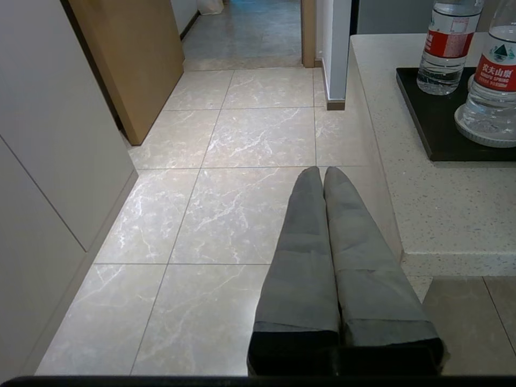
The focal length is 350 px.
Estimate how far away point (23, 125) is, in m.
1.070
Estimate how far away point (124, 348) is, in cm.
114.7
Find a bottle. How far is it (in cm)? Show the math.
Location: (454, 18)
Endpoints: (426, 40), (467, 49)
Apparent size = √((467 − 426)² + (49 − 40)²) = 42 px
True size ≈ 6.1 cm
Distance = focal length × true size ÷ apparent size = 350 × 6.1 ÷ 42 = 50.8 cm
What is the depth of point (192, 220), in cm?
159.3
